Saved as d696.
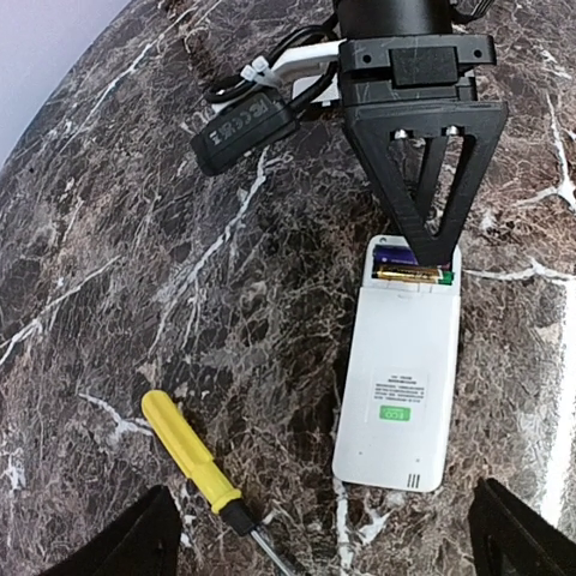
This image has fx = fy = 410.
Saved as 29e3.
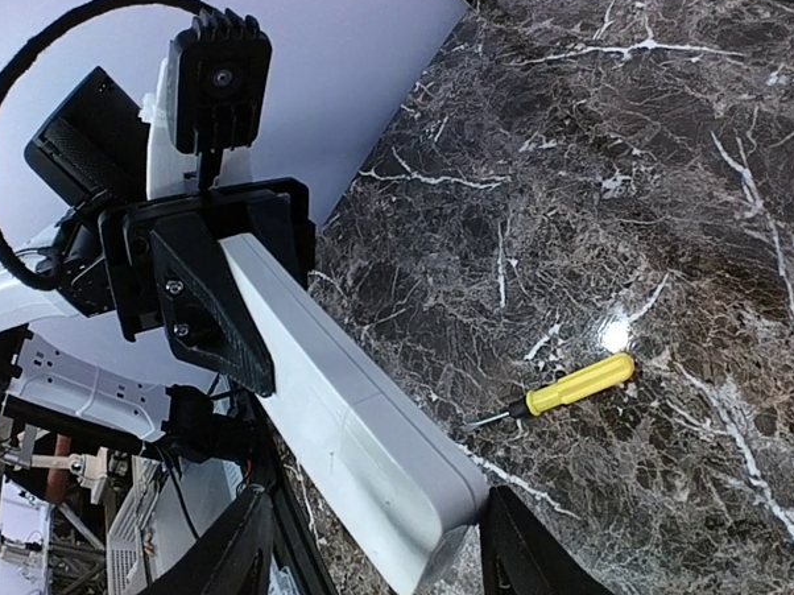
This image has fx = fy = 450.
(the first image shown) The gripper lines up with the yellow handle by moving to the left.
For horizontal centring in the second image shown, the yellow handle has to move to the left.
